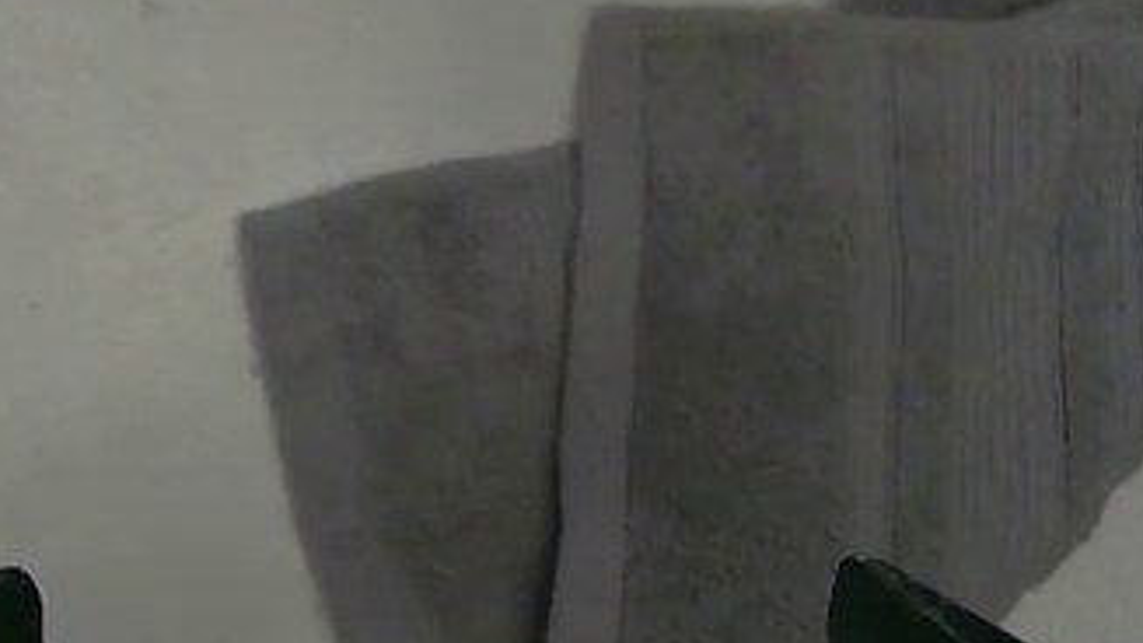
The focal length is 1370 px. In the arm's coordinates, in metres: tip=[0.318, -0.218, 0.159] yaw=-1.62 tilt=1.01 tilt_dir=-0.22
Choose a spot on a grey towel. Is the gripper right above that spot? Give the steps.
Grey towel: at (875, 386)
Going straight down, the gripper lands at: (289, 569)
Offset right in the image ~ 0.125 m
Offset up in the image ~ 0.040 m
Image right, in the arm's axes = (cos(yaw), sin(yaw)) = (cos(-1.62), sin(-1.62)) = (-0.049, -0.999)
Image up, in the arm's axes = (-sin(yaw), cos(yaw)) = (0.999, -0.049)
Move = offset right * image right + offset up * image up = 0.125 * (-0.049, -0.999) + 0.040 * (0.999, -0.049) = (0.034, -0.127) m
New position = tip + move = (0.318, -0.218) + (0.034, -0.127) = (0.352, -0.345) m
Length of the move = sqrt(0.034**2 + (-0.127)**2) = 0.131 m
Lined up (within 0.02 m)? 0.131 >= 0.02, so no
